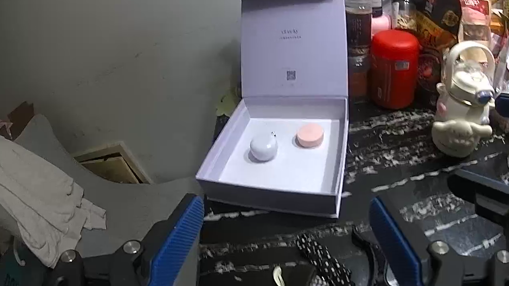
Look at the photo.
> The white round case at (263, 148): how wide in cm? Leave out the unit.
5.0
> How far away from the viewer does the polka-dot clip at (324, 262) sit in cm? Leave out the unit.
27.5
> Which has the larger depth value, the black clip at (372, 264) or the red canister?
red canister
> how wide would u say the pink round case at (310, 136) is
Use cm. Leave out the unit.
5.5
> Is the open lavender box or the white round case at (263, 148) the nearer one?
open lavender box
